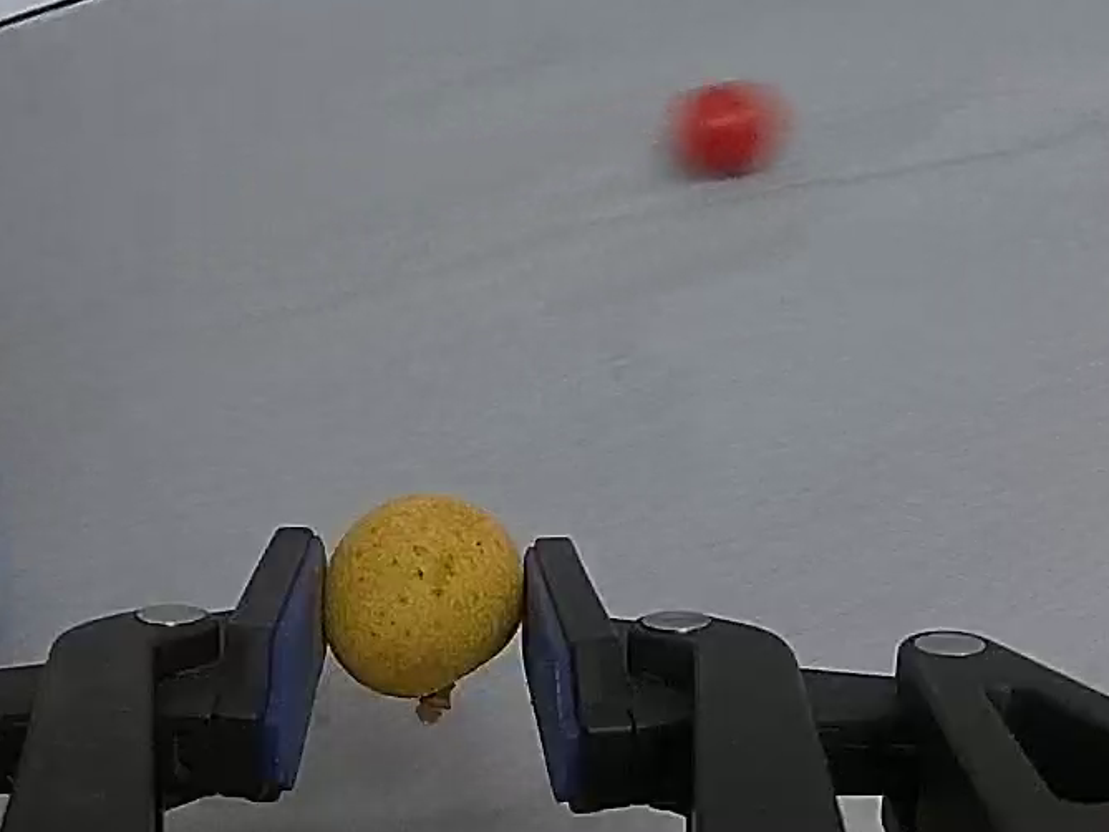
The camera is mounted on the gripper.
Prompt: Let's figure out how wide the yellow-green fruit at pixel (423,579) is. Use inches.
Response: 0.9 inches.

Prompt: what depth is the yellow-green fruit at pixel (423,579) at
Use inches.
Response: 5.1 inches.

